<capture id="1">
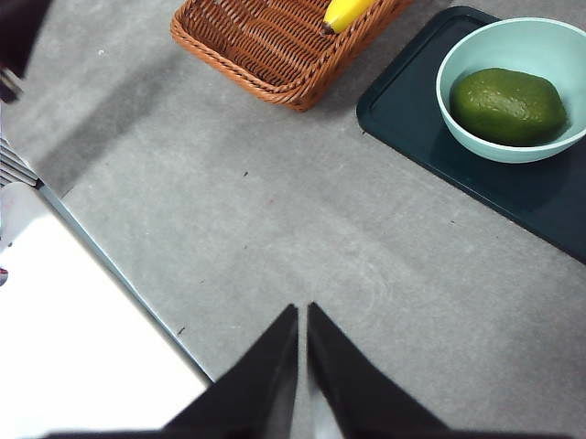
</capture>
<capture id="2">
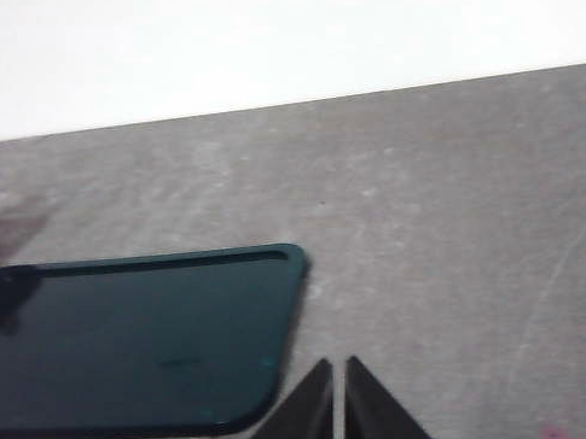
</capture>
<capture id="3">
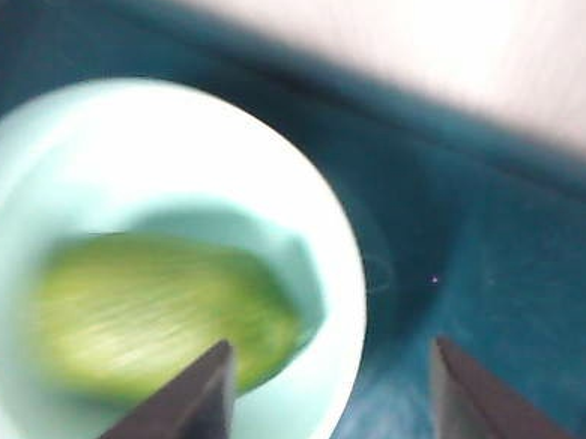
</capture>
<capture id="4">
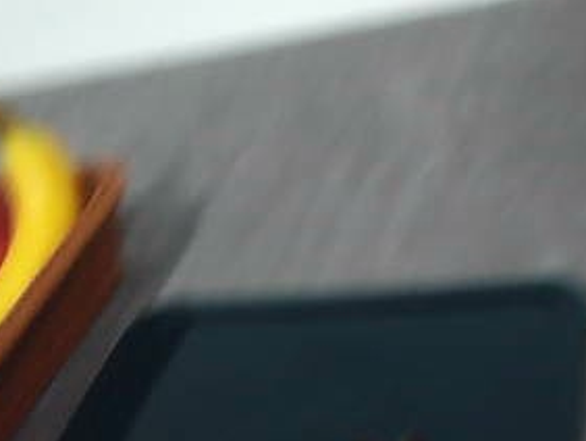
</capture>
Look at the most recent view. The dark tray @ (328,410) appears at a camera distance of 17.5 in.
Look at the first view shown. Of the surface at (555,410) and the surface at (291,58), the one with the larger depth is the surface at (291,58).
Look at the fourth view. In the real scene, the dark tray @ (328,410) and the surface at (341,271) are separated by 4.2 in, point to point.
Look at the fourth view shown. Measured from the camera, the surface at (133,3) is 33.9 in away.
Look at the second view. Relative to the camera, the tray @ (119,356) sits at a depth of 13.2 in.
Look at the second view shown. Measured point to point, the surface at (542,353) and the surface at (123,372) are 9.2 in apart.
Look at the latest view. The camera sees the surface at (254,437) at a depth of 17.8 in.
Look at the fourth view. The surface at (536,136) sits 22.3 in from the camera.
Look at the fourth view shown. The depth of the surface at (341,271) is 21.0 in.
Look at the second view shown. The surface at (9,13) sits 28.4 in from the camera.
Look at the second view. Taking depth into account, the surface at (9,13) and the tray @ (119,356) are 22.5 in apart.
